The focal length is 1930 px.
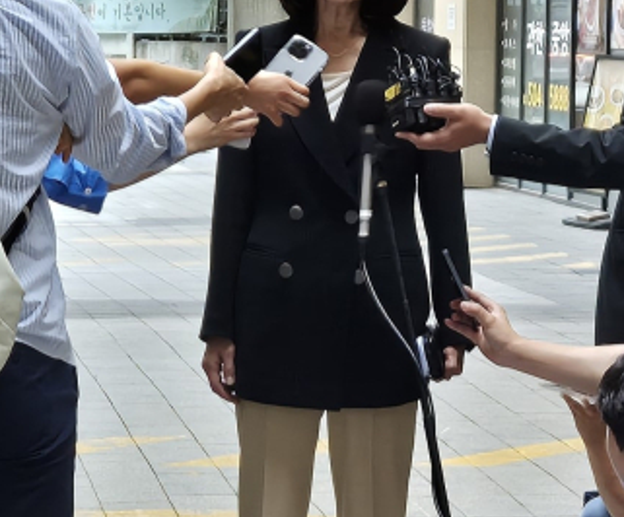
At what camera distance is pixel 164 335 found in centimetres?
1116

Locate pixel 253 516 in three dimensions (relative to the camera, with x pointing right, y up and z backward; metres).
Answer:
(-0.13, -0.58, -4.34)

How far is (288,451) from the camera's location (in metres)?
4.30

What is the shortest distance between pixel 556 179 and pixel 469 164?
17.2 m

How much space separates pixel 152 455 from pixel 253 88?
14.1ft

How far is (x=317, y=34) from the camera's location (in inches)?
172

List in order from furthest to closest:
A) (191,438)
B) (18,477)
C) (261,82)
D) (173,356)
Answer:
(173,356) → (191,438) → (261,82) → (18,477)

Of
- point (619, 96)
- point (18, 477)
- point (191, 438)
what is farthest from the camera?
point (619, 96)

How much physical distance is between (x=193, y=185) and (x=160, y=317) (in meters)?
11.3

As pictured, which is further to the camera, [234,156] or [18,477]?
[234,156]

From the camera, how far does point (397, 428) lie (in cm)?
431

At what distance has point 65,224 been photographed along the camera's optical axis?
18.6 m

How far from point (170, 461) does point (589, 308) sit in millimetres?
5175

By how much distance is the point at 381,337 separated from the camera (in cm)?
426

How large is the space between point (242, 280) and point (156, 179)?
19.9 meters

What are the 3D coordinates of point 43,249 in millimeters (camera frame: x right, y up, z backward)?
(-457, 15, -3318)

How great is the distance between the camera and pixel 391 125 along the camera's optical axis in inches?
160

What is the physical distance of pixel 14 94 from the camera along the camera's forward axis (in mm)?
3182

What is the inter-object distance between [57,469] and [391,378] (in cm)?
113

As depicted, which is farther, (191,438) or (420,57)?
(191,438)

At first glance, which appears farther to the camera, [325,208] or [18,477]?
[325,208]

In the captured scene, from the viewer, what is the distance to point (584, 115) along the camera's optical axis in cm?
1896

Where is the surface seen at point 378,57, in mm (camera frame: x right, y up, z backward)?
(146, 444, -4271)
